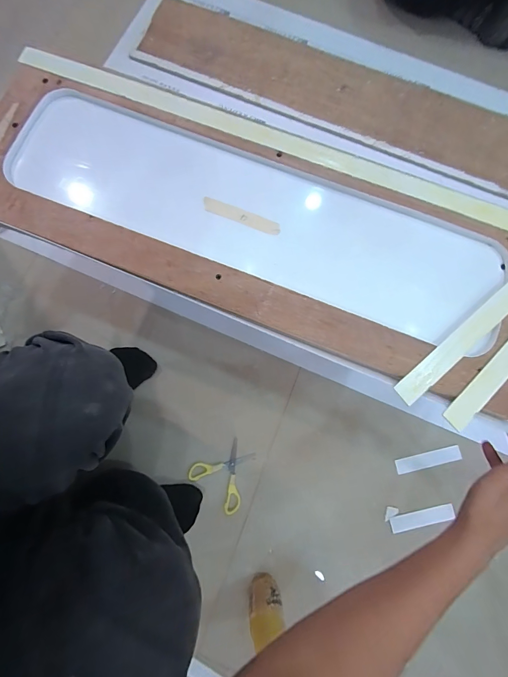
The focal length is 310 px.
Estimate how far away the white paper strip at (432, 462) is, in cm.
58.7
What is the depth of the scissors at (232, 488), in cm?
57.3
